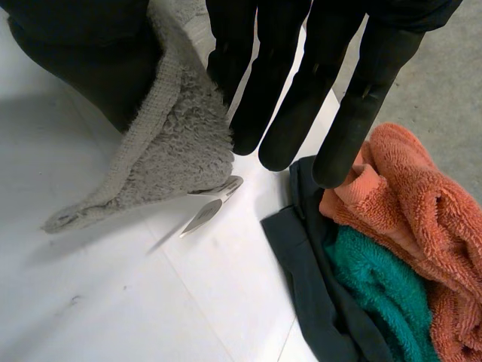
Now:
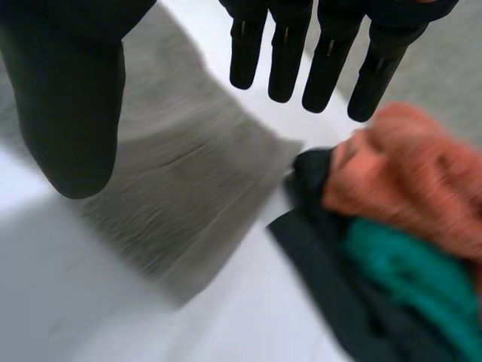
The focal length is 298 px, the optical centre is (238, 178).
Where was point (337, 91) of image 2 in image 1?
[334, 92]
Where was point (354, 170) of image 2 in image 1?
[358, 188]
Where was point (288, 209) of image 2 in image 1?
[282, 206]
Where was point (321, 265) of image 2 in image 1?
[306, 264]
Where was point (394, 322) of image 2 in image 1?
[358, 322]
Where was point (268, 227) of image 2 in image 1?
[262, 220]
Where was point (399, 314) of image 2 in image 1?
[363, 317]
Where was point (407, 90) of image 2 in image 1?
[398, 106]
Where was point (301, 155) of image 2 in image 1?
[306, 159]
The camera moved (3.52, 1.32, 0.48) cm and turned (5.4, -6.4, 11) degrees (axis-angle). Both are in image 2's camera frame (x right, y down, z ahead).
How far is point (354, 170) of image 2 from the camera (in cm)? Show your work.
In image 1: (358, 188)
Lens distortion: small
With the camera's turn undone = (358, 188) rotated by (-5.4, 6.4, -11) degrees = (402, 190)
Disparity in x = 402 − 354 = 48 px
Pixels from centre = 402 − 238 = 164 px
Depth = (focal length × move right − pixels from centre × move ahead) / disparity = (298 × 3.52 − 164 × 0.48) / 48 = (1048.96 − 78.72) / 48 = 970.24 / 48 = 20.2 cm
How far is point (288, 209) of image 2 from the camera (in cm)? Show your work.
In image 1: (282, 206)
Lens distortion: small
With the camera's turn undone = (282, 206) rotated by (-5.4, 6.4, -11) degrees = (325, 223)
Disparity in x = 325 − 288 = 37 px
Pixels from centre = 325 − 238 = 87 px
Depth = (focal length × move right − pixels from centre × move ahead) / disparity = (298 × 3.52 − 87 × 0.48) / 37 = (1048.96 − 41.76) / 37 = 1007.2 / 37 = 27.2 cm
